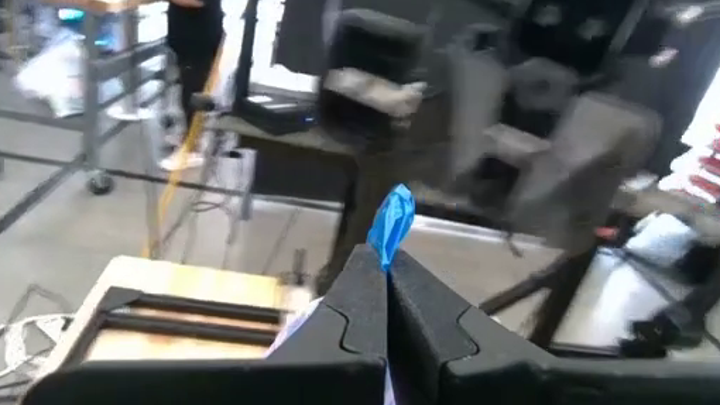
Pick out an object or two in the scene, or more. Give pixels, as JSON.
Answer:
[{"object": "blue strip", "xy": [388, 220]}]

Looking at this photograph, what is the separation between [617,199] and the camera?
183mm

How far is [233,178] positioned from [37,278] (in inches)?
42.88

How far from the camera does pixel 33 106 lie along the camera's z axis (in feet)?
8.098

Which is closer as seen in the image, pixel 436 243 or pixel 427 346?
pixel 427 346

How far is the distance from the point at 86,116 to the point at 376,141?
8.967 ft

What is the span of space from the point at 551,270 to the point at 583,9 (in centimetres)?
62.5

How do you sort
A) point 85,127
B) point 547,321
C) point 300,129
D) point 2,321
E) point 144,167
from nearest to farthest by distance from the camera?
point 547,321, point 300,129, point 2,321, point 85,127, point 144,167

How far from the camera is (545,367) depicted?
0.130ft

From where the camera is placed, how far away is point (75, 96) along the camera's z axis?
95.77 inches

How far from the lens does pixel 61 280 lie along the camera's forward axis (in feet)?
6.064

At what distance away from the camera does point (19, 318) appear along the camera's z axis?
162.5 centimetres

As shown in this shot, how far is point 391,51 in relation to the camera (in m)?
0.206

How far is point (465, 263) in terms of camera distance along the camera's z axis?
2628mm

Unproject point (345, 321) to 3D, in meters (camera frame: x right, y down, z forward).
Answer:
(-0.002, 0.018, 0.069)

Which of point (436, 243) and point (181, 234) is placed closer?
point (181, 234)

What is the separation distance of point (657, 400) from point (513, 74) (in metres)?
0.173

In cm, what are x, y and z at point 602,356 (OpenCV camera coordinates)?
(46.3, 29.5, 89.1)
